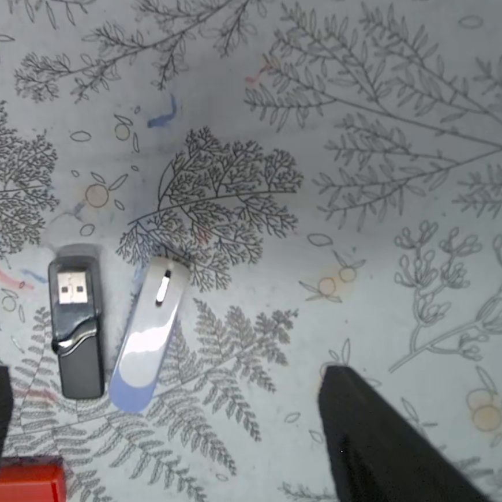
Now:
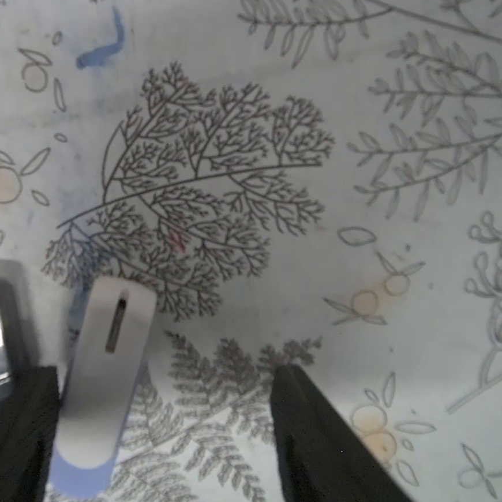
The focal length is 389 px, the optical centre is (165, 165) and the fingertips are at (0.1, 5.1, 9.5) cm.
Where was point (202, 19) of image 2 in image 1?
[222, 102]
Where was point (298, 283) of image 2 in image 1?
[281, 269]
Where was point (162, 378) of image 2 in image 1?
[190, 333]
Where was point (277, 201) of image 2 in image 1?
[268, 214]
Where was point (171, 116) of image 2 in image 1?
[202, 158]
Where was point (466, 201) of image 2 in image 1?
[391, 220]
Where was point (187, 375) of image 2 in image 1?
[206, 332]
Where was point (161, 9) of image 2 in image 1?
[199, 95]
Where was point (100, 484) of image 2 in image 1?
[144, 403]
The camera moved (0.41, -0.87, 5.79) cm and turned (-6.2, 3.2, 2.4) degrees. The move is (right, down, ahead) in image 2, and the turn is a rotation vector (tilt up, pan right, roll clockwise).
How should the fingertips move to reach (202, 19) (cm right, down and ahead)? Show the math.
Match in image 1: (222, 102)
Lens distortion: small, but non-square pixels can throw off triangulation
Depth: about 8.6 cm
Right of the camera: about 0.8 cm
Down from the camera: about -3.0 cm
Offset = (right, down, depth) - fingertips = (0.8, -3.0, 8.6) - (0.1, 5.1, 9.5) = (0.7, -8.1, -0.9) cm
Between the fingers? no
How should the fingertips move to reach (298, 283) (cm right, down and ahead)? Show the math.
Match in image 1: (281, 269)
Lens distortion: small
With the camera's turn undone = (281, 269) rotated by (6.2, -3.2, -2.4) degrees = (259, 220)
Disparity in y = 220 - 283 = -63 px
Pixels from centre = 220 - 165 = 55 px
Depth = (focal length * move down - pixels from centre * move ahead) / disparity = (389 * (-0.87) - 55 * 5.79) / (-63) = (-338.43 - 318.45) / (-63) = -656.88 / (-63) = 10.4 cm
Right of the camera: about 3.6 cm
Down from the camera: about 2.9 cm
Offset = (right, down, depth) - fingertips = (3.6, 2.9, 10.4) - (0.1, 5.1, 9.5) = (3.5, -2.2, 0.9) cm
Between the fingers? no
